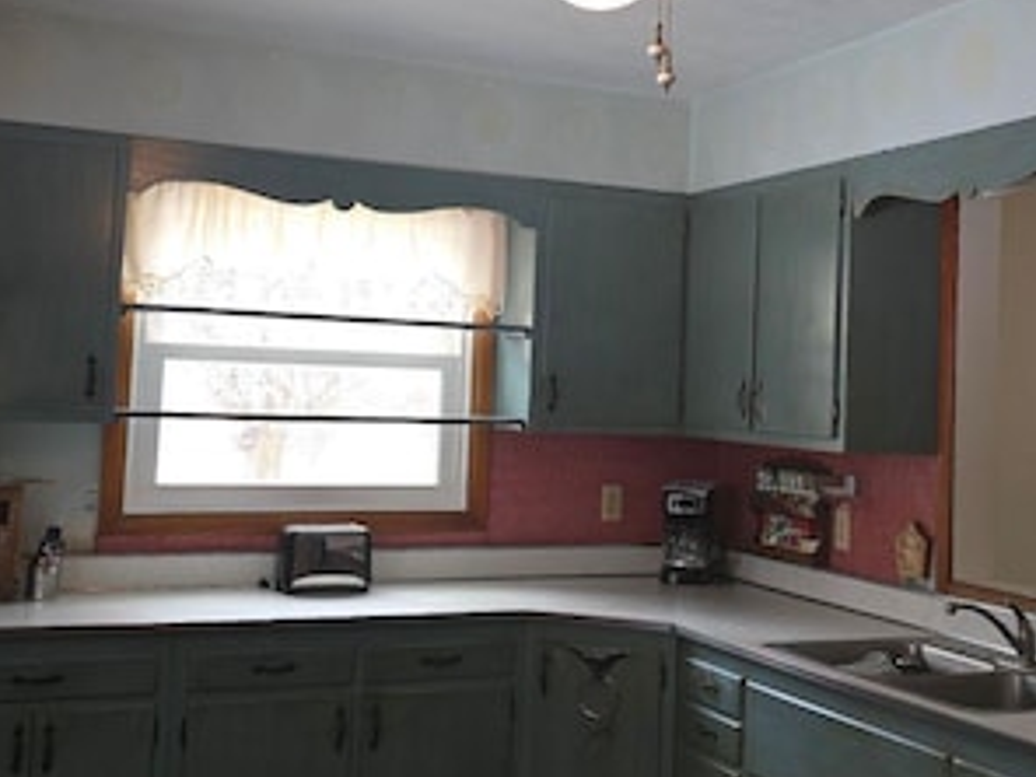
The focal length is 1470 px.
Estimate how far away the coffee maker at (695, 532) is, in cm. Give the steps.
Edge pixels: (691, 480), (691, 584)
Real size: about 32.9 cm
Size in the image = 584 - 480 = 104 px
Depth = focal length * real size / size in the image = 1470 * 32.9 / 104 = 465.0 cm
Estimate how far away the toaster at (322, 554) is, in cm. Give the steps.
Edge pixels: (274, 559), (373, 558)
Real size: about 28.1 cm
Size in the image = sqrt((373 - 274)^2 + (559 - 558)^2) = 99 px
Depth = focal length * real size / size in the image = 1470 * 28.1 / 99 = 417.2 cm
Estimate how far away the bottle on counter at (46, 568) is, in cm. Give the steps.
Edge pixels: (52, 524), (40, 602)
Real size: about 20.8 cm
Size in the image = sqrt((52 - 40)^2 + (602 - 524)^2) = 79 px
Depth = focal length * real size / size in the image = 1470 * 20.8 / 79 = 387.0 cm
